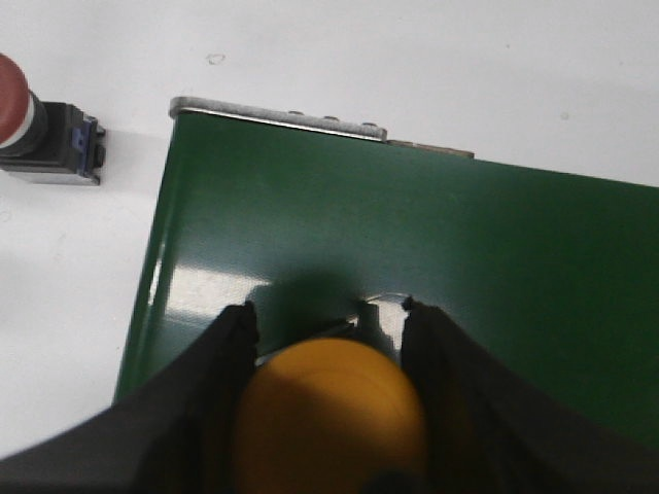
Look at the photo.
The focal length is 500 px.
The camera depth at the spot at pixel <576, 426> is 2.9 inches.
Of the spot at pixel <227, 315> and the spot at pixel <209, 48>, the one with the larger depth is the spot at pixel <209, 48>.
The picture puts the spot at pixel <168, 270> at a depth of 6.9 inches.
